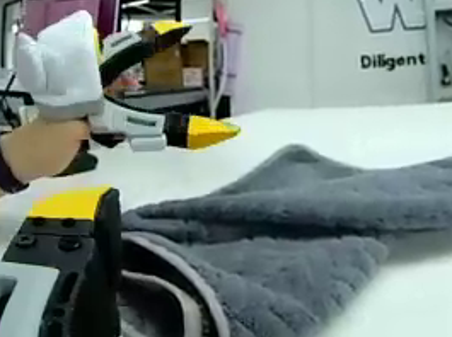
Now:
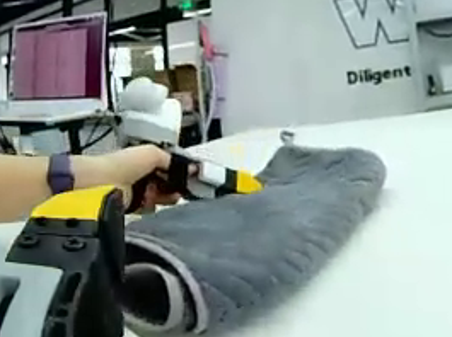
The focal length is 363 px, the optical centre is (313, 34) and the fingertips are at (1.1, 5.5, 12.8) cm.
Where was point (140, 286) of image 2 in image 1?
[149, 301]
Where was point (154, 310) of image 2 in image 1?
[164, 331]
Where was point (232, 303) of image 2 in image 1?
[259, 329]
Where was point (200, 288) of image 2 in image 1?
[223, 311]
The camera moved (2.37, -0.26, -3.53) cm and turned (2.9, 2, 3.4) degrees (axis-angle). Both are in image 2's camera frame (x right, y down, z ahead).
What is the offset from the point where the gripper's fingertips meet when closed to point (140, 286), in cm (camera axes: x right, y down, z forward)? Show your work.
Match in image 1: (149, 301)
Lens distortion: large, but it mostly cancels out here
Without the rotation = (149, 301) rotated by (-2.9, -2, -3.4) degrees = (144, 346)
Shift in y = 346 - 286 = 60 px
Pixels from centre = 346 - 34 = 312 px
Depth = (focal length × move down - pixels from centre × move ahead) / shift = (363 × (-0.26) - 312 × (-3.53)) / 60 = (-94.38 - (-1101.36)) / 60 = 1006.98 / 60 = 16.8 cm
Right of the camera ≈ -10.9 cm
Down from the camera ≈ 16.0 cm
Offset = (right, down, depth) - fingertips = (-10.9, 16.0, 16.8) - (1.1, 5.5, 12.8) = (-12.0, 10.5, 4.0) cm
Between the fingers? no
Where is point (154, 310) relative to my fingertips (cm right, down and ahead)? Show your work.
Match in image 1: (164, 331)
Lens distortion: too large to triangulate
Depth ≈ 16.0 cm
Right of the camera ≈ -9.9 cm
Down from the camera ≈ 17.3 cm
Offset = (right, down, depth) - fingertips = (-9.9, 17.3, 16.0) - (1.1, 5.5, 12.8) = (-11.0, 11.8, 3.2) cm
Between the fingers? no
